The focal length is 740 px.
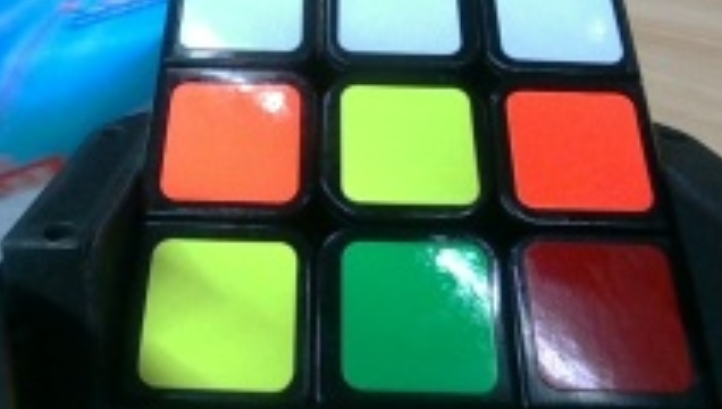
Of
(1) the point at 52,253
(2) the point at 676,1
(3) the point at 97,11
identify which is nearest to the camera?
(1) the point at 52,253

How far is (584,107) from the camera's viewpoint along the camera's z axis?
9.0cm

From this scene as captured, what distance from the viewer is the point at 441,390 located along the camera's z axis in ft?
0.248

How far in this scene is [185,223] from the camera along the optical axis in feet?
0.264

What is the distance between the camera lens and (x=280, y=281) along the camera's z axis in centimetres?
7.9

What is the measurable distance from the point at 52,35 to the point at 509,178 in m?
0.204

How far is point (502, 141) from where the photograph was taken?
8.7cm

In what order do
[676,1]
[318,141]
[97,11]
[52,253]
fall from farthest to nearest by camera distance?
[676,1]
[97,11]
[318,141]
[52,253]

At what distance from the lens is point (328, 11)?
0.305ft

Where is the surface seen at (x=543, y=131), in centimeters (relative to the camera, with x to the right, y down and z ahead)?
(2.1, -0.9, 8.8)

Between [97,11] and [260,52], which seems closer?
[260,52]

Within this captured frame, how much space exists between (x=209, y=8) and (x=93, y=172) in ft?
0.089

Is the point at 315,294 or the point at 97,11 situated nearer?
the point at 315,294

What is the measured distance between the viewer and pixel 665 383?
0.253ft

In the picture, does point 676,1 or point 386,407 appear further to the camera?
point 676,1

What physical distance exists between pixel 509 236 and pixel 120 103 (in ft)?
0.639

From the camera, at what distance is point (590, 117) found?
8.9 cm

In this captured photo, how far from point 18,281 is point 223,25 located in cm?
4.1

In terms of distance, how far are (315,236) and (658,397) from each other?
38 millimetres

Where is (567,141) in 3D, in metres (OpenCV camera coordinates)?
(0.024, -0.008, 0.088)

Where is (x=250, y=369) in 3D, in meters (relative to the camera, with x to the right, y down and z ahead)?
(-0.011, 0.016, 0.075)

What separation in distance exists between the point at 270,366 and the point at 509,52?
0.156ft

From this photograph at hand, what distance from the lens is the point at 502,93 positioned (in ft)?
0.294
